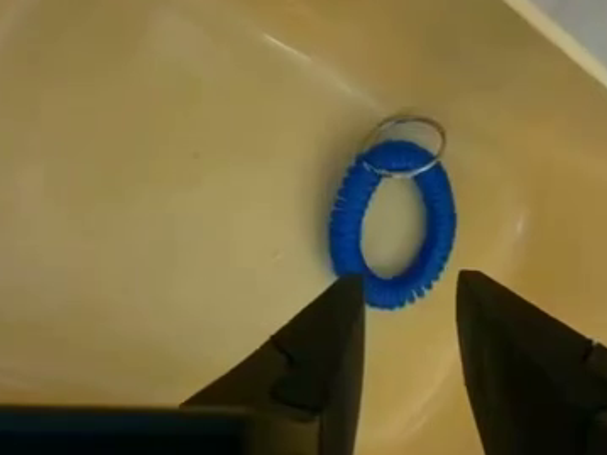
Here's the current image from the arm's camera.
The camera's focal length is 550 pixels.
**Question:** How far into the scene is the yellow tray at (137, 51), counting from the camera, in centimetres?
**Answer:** About 13.6 centimetres

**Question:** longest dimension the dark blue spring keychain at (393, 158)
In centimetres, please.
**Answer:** About 6.4 centimetres

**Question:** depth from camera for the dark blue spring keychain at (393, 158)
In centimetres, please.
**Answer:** About 17.1 centimetres

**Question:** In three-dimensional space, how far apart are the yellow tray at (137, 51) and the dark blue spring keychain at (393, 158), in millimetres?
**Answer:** About 79 millimetres

